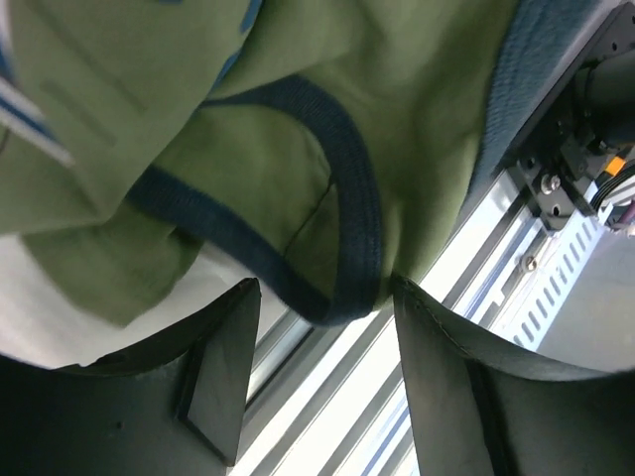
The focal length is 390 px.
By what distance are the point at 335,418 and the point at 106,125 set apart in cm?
16.2

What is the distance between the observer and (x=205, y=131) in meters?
0.131

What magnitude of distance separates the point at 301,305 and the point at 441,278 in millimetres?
100

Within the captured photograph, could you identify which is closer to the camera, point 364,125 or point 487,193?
point 364,125

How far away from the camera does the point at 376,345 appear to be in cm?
20.1

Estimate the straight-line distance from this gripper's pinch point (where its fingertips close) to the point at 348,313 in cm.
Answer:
1.5

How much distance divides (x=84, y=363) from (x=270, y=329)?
71mm

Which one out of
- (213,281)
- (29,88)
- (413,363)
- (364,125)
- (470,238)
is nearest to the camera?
(29,88)

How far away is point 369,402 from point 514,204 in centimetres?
15.6

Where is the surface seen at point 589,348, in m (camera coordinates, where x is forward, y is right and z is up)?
(0.300, 0.210, -0.086)

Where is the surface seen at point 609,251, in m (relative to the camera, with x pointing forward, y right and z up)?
(0.311, 0.233, -0.010)

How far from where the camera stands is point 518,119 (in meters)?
0.121

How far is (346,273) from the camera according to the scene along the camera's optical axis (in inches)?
5.83

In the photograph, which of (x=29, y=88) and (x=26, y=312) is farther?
(x=26, y=312)

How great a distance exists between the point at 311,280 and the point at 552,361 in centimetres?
9.6

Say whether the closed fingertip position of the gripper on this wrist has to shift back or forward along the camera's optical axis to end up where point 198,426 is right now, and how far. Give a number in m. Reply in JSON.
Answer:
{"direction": "back", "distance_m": 0.067}

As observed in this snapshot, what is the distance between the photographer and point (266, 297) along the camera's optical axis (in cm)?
17.1

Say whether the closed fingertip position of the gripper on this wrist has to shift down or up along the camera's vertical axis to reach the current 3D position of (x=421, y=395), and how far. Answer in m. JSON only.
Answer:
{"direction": "down", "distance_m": 0.024}

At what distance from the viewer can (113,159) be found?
3.79 inches

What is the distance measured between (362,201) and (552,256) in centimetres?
19.9

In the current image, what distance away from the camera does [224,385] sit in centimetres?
10.1

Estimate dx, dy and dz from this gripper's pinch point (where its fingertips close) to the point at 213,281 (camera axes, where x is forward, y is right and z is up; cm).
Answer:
(1.0, -4.6, 0.2)

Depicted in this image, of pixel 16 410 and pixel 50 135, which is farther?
pixel 50 135

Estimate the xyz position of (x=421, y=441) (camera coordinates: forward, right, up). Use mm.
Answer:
(106, 27, -56)

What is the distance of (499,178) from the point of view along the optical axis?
24.4 centimetres

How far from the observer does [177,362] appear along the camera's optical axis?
0.237 ft

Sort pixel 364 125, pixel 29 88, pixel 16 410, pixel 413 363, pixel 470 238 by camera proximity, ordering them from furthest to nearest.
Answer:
pixel 470 238 > pixel 364 125 > pixel 413 363 > pixel 29 88 > pixel 16 410
